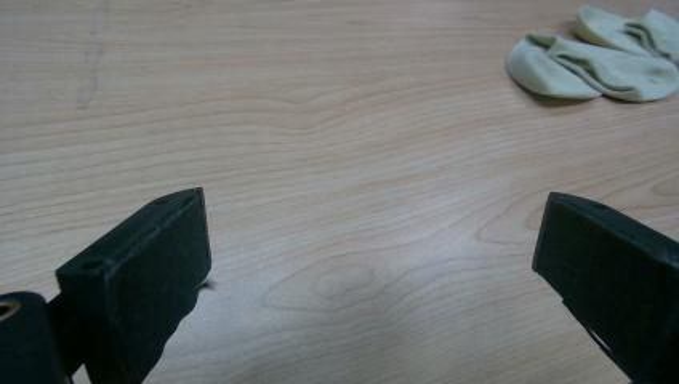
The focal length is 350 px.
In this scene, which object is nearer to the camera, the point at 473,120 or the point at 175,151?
the point at 175,151

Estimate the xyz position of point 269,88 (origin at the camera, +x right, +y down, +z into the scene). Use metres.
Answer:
(-0.045, -0.067, 0.223)

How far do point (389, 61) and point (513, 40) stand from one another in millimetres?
132

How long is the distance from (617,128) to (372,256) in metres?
0.20

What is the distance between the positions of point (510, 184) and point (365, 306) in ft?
0.35

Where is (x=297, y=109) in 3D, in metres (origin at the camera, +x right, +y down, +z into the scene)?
(-0.026, -0.050, 0.211)

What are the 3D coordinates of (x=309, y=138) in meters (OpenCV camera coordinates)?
(-0.017, -0.030, 0.194)

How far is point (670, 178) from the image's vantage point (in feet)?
0.66

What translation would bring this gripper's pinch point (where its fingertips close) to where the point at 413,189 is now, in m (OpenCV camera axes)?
(0.028, -0.009, 0.062)

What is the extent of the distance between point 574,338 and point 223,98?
212mm

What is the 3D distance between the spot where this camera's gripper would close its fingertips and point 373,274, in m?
0.04

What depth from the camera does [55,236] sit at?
140 mm

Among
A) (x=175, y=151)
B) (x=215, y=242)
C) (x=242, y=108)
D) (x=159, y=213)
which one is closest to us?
(x=159, y=213)

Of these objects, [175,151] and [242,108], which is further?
[242,108]

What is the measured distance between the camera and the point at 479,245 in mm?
156

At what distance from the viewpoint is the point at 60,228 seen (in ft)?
0.47

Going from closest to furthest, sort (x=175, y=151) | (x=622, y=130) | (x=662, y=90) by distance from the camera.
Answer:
(x=175, y=151) → (x=622, y=130) → (x=662, y=90)

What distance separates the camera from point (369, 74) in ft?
0.81

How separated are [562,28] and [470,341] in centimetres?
35.1

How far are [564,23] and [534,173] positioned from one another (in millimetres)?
257

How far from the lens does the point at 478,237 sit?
0.16 metres

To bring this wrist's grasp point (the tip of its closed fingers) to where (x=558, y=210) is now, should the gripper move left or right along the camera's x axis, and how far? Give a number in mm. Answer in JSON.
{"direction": "right", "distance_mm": 44}

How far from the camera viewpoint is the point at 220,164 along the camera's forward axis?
0.17 m

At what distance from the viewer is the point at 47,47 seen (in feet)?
0.77

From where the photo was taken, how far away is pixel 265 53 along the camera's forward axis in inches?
9.96

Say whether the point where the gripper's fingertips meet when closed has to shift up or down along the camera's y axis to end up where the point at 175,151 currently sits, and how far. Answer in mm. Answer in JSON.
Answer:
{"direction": "up", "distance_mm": 29}

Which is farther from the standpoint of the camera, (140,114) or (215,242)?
(140,114)
